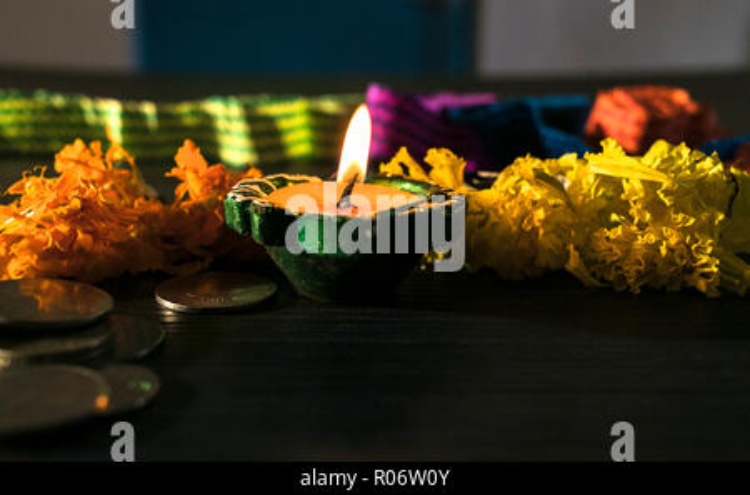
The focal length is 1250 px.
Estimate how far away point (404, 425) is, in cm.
22.5
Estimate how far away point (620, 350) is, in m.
0.257
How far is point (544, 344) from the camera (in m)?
0.259
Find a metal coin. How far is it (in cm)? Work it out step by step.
Position in the image: (214, 292)
Endpoints: (157, 295), (275, 287)
Size in pixels = sqrt((275 - 157)^2 + (295 - 287)^2) = 118 px
Real size: about 2.7 cm
Distance = focal length * real size / size in pixels = 1250 * 2.7 / 118 = 28.6 cm
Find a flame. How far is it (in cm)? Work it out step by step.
Position in the image: (355, 147)
Endpoints: (347, 182), (365, 105)
Size in pixels = sqrt((365 - 347)^2 + (182 - 105)^2) = 79 px
Real size: about 1.7 cm
Distance = focal length * real size / size in pixels = 1250 * 1.7 / 79 = 26.9 cm
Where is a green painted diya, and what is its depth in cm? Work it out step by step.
Position in the image: (337, 259)
Endpoints: (227, 224), (449, 237)
Size in pixels = sqrt((449 - 227)^2 + (237 - 224)^2) = 222 px
Real size: about 4.8 cm
Distance = focal length * real size / size in pixels = 1250 * 4.8 / 222 = 27.0 cm
